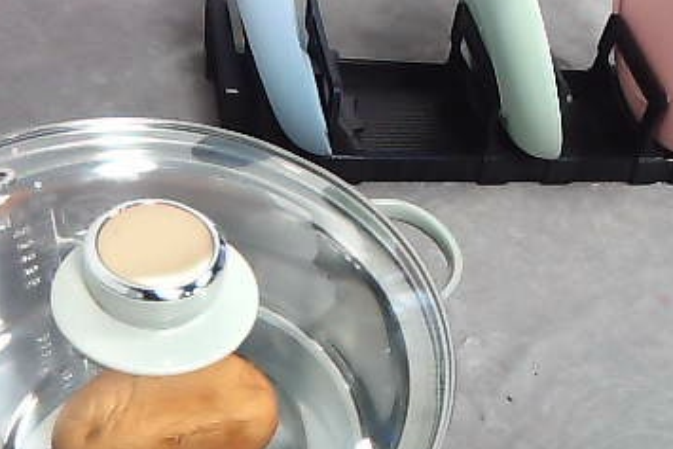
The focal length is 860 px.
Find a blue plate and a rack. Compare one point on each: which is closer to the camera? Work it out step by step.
Blue plate: at (270, 14), depth ≈ 47.3 cm
Rack: at (474, 107), depth ≈ 65.9 cm
Comparison: 47.3 < 65.9
Answer: blue plate
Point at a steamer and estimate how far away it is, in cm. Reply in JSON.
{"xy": [143, 440], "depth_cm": 36.2}
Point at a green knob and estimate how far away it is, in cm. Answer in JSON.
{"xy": [154, 279], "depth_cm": 29.0}
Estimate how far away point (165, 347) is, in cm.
30.2
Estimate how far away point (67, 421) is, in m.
0.367
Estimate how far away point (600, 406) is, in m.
0.554
